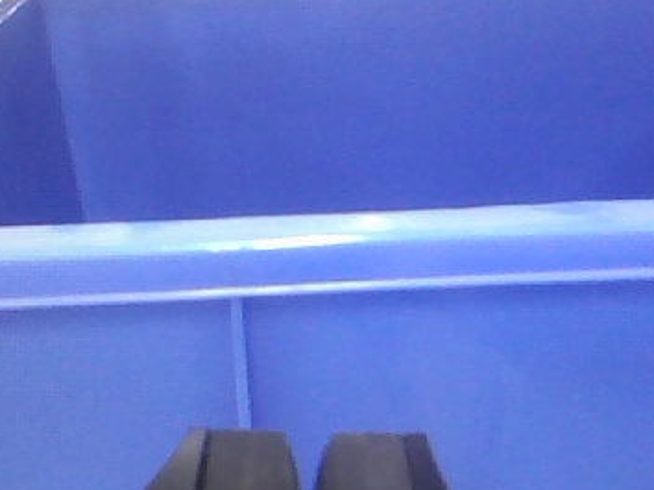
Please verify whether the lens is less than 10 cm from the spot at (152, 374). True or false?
False
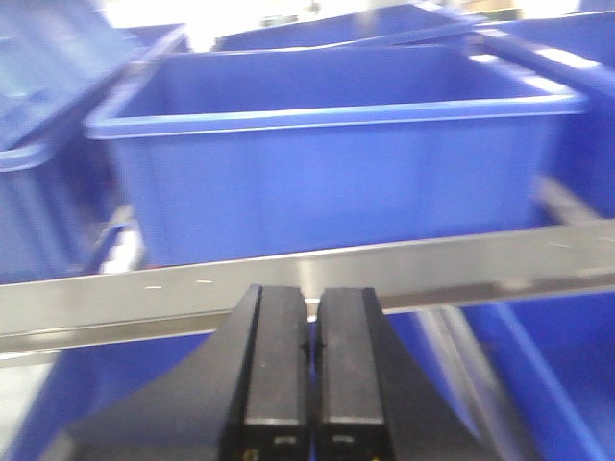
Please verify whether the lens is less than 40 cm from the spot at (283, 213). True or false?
False
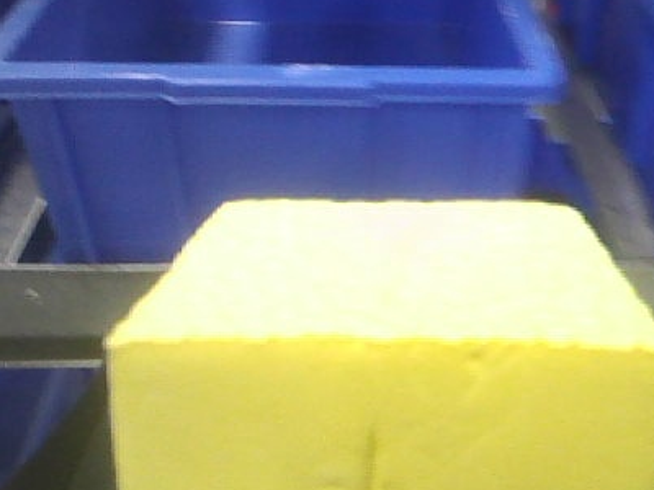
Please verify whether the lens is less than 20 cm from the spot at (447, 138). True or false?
False
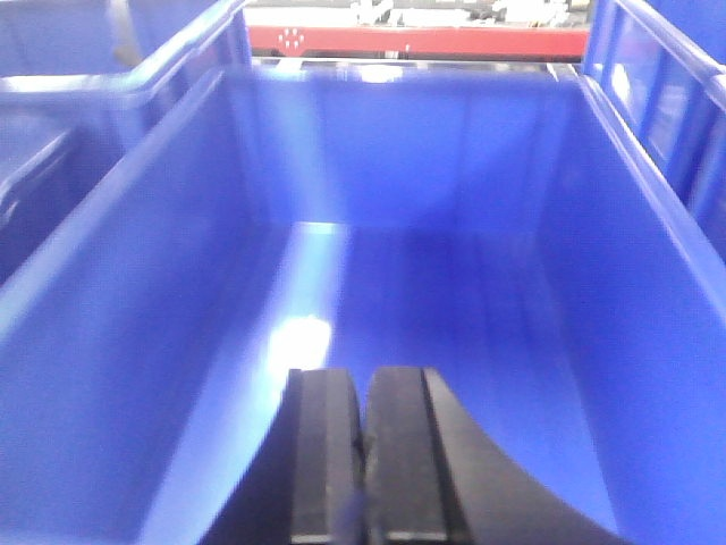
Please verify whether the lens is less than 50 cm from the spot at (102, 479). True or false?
True
